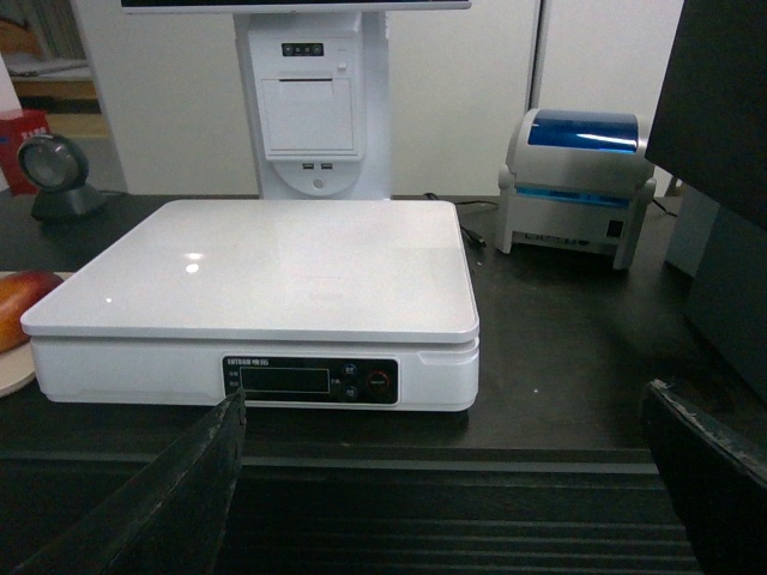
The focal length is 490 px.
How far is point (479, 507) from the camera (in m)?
0.403
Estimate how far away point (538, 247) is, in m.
0.683
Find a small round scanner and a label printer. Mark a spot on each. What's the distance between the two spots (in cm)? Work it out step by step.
Small round scanner: pixel (53, 174), depth ~ 76.7 cm
Label printer: pixel (578, 181), depth ~ 58.4 cm
Difference in the image plane ~ 76.7 cm
Depth difference = 76.7 - 58.4 = 18.3 cm
Straight-line distance = sqrt(difference in the image plane**2 + depth difference**2) = sqrt(76.7**2 + 18.3**2) = 78.9 cm
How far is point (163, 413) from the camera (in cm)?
39.9
